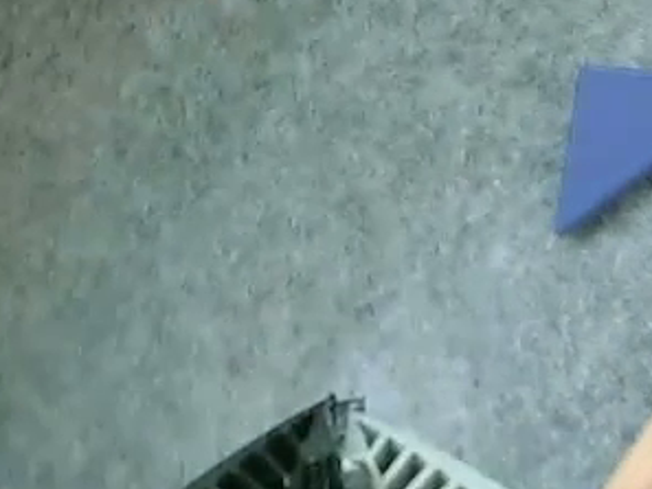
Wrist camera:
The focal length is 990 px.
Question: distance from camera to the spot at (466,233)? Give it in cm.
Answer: The camera is 28.8 cm from the spot at (466,233).

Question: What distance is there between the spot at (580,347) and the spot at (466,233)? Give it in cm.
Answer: I get 4.7 cm.

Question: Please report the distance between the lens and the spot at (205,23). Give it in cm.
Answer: The spot at (205,23) sits about 32.3 cm away.

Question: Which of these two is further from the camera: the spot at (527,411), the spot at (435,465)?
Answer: The farther one is the spot at (527,411).

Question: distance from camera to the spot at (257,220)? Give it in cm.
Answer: About 31.4 cm from the camera.

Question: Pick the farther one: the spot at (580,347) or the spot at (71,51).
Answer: It's the spot at (71,51).

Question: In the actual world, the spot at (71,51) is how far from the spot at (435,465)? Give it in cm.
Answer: Somewhere around 26.4 cm.

